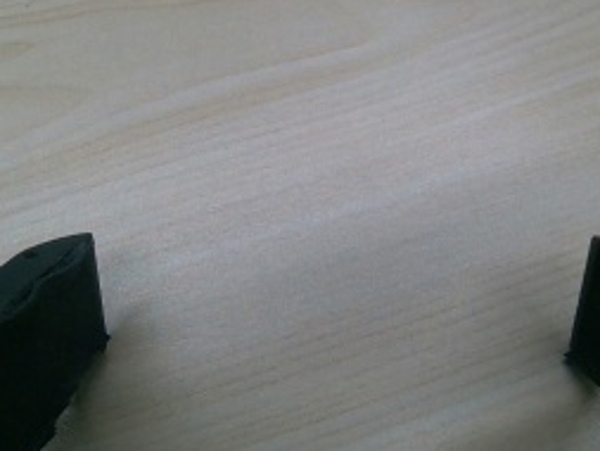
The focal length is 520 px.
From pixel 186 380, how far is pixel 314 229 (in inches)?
1.58

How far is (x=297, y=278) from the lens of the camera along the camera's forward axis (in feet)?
0.345

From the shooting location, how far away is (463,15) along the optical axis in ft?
0.457

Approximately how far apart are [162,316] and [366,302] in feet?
0.134

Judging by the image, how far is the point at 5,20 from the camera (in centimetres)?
13.9

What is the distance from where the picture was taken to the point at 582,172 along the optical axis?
0.117 m

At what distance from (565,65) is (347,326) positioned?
0.089m

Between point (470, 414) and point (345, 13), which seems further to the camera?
point (345, 13)

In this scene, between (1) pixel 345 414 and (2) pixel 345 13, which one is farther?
(2) pixel 345 13

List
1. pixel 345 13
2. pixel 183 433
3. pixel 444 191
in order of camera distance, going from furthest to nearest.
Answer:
pixel 345 13, pixel 444 191, pixel 183 433

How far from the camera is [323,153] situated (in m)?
0.119

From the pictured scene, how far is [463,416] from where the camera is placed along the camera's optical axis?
94 millimetres

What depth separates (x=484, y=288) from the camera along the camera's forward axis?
0.342ft

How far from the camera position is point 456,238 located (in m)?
0.109

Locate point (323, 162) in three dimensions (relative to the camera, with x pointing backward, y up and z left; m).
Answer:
(-0.118, 0.014, -0.005)

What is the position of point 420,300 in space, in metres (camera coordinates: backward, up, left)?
(-0.103, -0.015, -0.024)

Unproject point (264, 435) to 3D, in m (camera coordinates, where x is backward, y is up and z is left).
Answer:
(-0.092, -0.038, 0.006)

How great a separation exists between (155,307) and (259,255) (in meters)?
0.024

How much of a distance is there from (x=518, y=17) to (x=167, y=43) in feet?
0.307

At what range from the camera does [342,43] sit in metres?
0.134

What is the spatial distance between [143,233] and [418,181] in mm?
61

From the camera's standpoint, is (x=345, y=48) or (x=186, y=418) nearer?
(x=186, y=418)

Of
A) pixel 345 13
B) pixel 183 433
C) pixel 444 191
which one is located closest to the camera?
pixel 183 433
